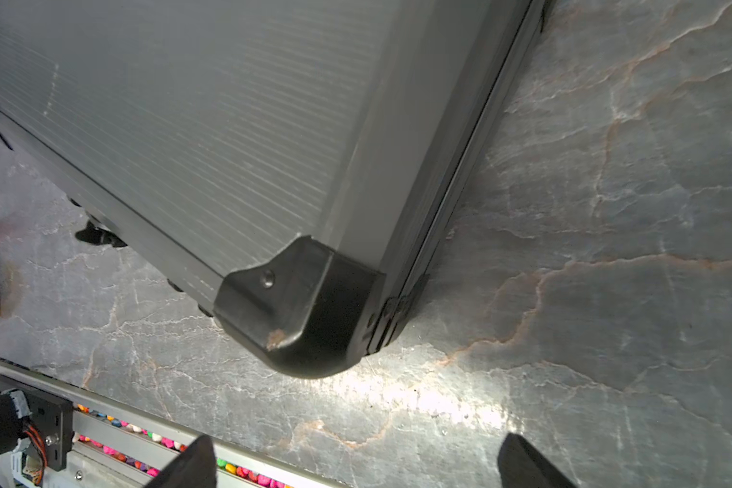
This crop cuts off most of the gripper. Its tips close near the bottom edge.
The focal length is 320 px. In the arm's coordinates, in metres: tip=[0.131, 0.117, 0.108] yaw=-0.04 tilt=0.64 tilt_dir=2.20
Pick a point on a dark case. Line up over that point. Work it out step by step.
Dark case: pixel (193, 117)
Going straight down, the gripper lands at: (429, 371)
Offset right in the picture ≈ -0.071 m
Offset up in the picture ≈ 0.107 m
Picture right, in the arm's axes = (cos(yaw), sin(yaw)) = (cos(-0.04), sin(-0.04)) = (0.999, -0.040)
Picture up, in the arm's axes = (-sin(yaw), cos(yaw)) = (0.040, 0.999)
Move = offset right · picture right + offset up · picture up = -0.071 · (0.999, -0.040) + 0.107 · (0.040, 0.999) = (-0.067, 0.110) m
Target = tip + move = (0.131, 0.117) + (-0.067, 0.110) = (0.064, 0.227) m
Length of the move = √((-0.067)² + 0.110²) = 0.129 m
Lined up before the move (within 0.02 m)? 0.129 ≥ 0.02, so no
